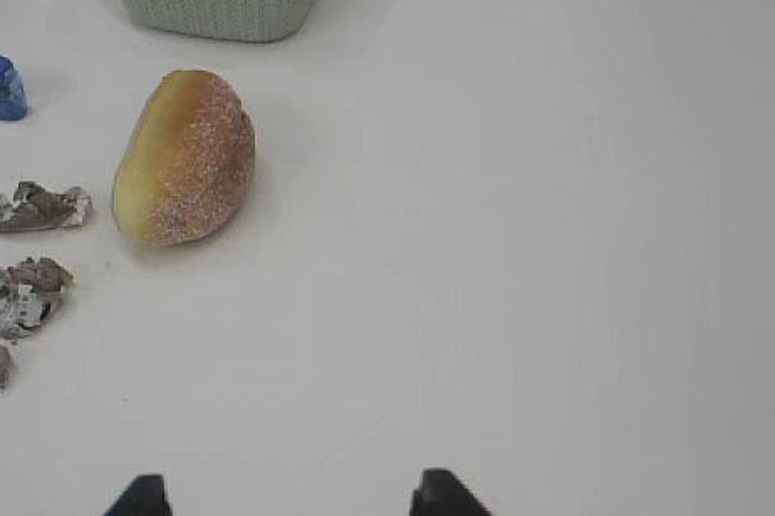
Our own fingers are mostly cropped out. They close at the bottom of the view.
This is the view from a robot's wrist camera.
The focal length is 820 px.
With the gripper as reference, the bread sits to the left.
